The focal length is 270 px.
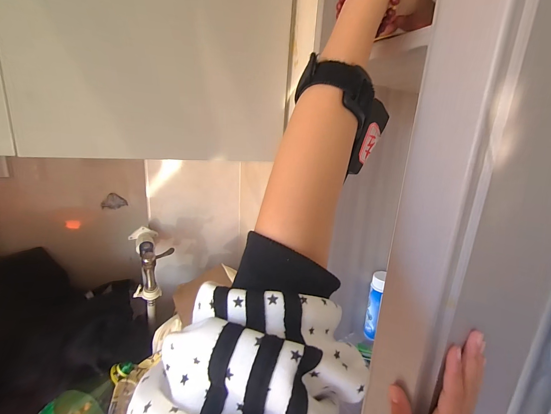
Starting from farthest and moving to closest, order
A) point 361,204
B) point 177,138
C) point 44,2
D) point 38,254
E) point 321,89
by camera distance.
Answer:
1. point 38,254
2. point 361,204
3. point 177,138
4. point 44,2
5. point 321,89

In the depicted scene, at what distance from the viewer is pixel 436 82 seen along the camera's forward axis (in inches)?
8.83

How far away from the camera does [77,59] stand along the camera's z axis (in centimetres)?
33.7

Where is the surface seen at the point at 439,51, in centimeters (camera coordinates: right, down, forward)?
(13.9, -13.1, 21.9)

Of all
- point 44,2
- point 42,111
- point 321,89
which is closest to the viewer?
point 321,89

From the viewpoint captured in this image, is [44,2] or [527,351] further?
[527,351]

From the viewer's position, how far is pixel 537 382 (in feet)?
1.566

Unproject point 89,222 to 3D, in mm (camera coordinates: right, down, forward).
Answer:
(-776, 65, 1213)

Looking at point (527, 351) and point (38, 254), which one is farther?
point (38, 254)

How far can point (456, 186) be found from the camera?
0.215 metres

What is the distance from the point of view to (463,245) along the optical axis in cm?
22.5

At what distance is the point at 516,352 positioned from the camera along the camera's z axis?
37.2cm

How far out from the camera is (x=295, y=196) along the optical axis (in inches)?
6.85

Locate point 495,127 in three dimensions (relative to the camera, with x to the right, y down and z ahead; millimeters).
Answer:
(170, -61, 198)

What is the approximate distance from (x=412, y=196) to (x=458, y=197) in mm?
44

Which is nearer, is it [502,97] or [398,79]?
[502,97]

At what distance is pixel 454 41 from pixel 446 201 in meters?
0.128

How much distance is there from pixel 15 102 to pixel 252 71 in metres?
0.304

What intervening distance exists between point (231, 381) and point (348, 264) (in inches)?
17.59

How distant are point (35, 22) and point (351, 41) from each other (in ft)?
1.081

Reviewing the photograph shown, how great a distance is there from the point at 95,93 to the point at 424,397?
1.694ft

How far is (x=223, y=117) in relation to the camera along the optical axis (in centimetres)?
45.0

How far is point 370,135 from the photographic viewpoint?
0.241m
